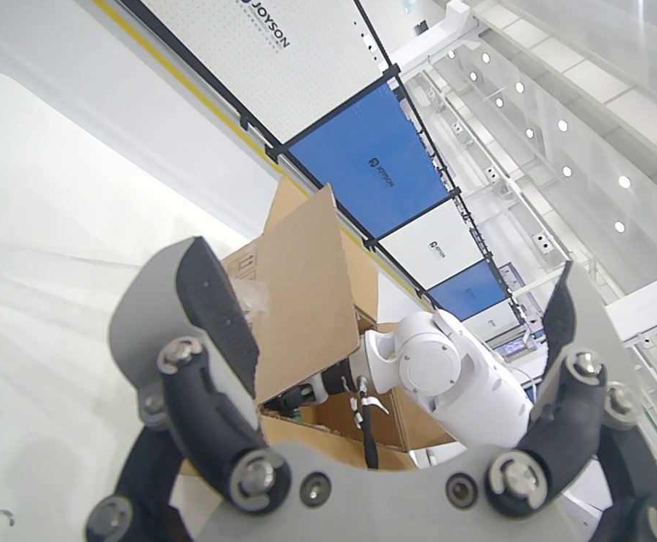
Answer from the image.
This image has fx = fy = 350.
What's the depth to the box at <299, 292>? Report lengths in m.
It's roughly 0.38 meters from the lens.
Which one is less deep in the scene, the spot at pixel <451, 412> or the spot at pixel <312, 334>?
the spot at pixel <312, 334>
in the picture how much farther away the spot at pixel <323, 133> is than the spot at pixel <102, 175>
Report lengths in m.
Close to 2.16 meters.
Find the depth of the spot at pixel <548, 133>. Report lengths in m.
I'd say 8.79 meters.
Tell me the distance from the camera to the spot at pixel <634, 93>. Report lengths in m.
Roughly 6.69 meters.
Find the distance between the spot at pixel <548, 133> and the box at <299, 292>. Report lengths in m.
~11.25 meters
